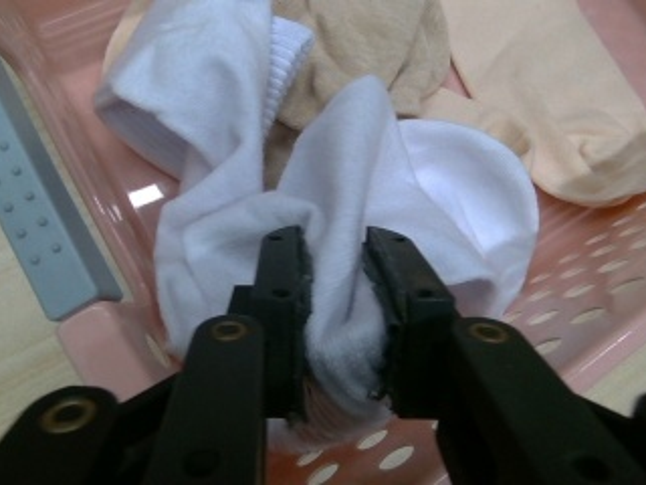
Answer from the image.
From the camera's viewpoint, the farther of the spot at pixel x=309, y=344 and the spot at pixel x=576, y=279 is the spot at pixel x=576, y=279.
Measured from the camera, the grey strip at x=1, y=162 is 0.08m away.
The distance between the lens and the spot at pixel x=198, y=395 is 0.06m.
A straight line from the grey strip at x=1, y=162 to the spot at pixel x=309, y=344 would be 0.07m long.
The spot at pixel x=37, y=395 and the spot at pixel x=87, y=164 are 0.08m apart.
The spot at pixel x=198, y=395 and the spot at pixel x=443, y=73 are 0.18m apart.
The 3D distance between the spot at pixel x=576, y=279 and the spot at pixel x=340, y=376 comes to 0.11m.
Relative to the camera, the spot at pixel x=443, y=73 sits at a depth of 0.19m.
